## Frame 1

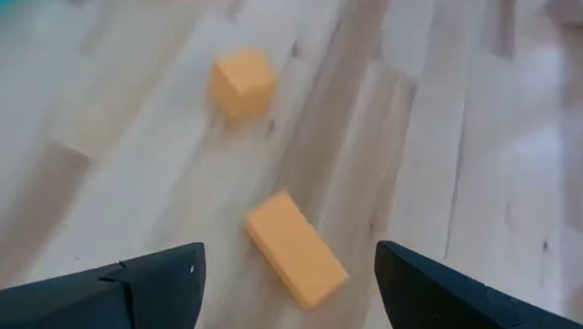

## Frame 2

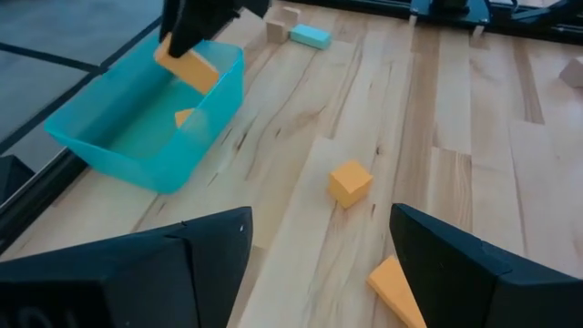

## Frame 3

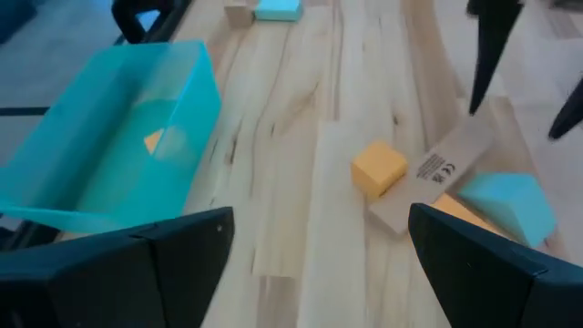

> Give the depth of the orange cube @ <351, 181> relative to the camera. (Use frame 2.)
About 11.0 inches.
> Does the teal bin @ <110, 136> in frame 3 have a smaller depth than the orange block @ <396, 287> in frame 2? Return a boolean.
False
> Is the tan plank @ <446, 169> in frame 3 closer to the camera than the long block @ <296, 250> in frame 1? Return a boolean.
False
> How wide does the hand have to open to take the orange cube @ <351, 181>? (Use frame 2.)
About 1.6 inches.
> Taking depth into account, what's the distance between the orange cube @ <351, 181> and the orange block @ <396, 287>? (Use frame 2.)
About 3.9 inches.
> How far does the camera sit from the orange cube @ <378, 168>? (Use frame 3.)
About 8.7 inches.
